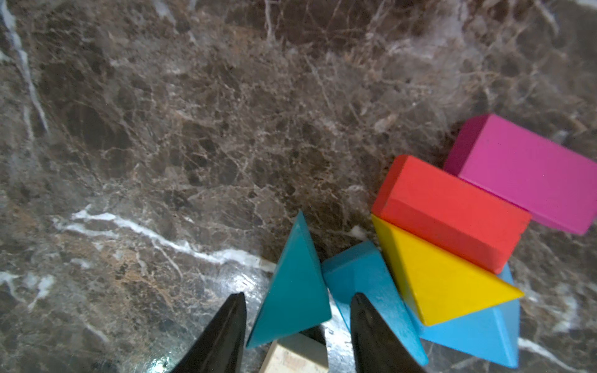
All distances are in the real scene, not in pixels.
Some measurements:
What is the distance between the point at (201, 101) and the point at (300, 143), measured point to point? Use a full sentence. distance from the point at (201, 101) to the point at (300, 143) is roughly 0.057 metres
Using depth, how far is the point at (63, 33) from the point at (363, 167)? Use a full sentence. distance from the point at (63, 33) to the point at (363, 167) is roughly 0.176 metres
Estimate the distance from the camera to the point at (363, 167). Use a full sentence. Along the camera's viewing axis, the point at (363, 167) is 0.109 metres out.
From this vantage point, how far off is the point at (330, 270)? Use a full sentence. Along the camera's viewing axis, the point at (330, 270) is 0.101 metres out.
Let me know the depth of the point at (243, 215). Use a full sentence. Measured from the camera, the point at (243, 215) is 0.115 metres away.
